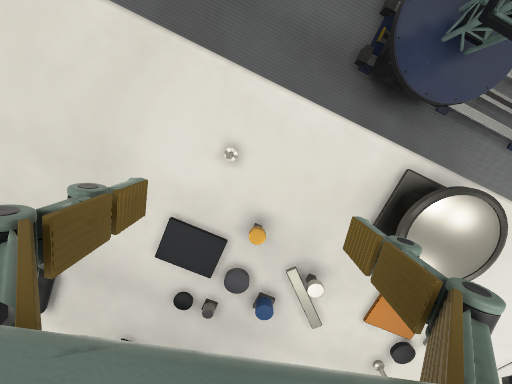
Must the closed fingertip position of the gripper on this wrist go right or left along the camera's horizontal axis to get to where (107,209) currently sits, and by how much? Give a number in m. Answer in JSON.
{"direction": "left", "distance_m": 0.086}

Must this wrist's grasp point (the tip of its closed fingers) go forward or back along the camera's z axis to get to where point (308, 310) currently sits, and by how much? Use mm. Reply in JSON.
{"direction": "forward", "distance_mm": 327}

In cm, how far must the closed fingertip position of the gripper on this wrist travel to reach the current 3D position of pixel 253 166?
26.5

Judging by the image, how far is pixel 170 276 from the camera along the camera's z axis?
51.1cm

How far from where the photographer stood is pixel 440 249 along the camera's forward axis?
428 mm

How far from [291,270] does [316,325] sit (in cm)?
15.9

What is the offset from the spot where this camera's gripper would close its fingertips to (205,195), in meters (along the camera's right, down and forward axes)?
(-0.098, -0.013, 0.269)

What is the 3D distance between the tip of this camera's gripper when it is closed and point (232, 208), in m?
0.28

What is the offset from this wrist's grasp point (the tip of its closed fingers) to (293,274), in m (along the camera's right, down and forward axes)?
(0.089, 0.162, 0.305)

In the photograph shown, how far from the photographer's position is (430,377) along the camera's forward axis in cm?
7.4

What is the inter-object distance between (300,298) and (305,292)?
1.9 cm

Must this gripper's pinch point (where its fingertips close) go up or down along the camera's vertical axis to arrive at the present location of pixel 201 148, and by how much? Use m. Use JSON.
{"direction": "up", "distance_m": 0.105}

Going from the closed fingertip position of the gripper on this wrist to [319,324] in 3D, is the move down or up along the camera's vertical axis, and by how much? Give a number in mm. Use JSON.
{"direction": "down", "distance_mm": 291}

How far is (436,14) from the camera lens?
0.81 metres

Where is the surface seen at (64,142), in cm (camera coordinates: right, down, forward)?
(-37.0, -9.6, 44.0)

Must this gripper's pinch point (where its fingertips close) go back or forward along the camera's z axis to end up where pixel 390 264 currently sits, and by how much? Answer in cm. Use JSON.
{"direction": "back", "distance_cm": 5.6}

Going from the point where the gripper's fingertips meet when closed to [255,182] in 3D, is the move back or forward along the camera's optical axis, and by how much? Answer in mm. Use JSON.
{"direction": "forward", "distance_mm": 263}

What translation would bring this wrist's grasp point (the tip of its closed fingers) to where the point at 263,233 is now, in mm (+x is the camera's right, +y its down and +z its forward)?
(20, 59, 239)

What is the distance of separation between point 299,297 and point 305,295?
1.4 centimetres

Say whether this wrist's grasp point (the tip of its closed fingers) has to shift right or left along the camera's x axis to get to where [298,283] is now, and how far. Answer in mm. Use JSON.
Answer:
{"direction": "right", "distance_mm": 101}
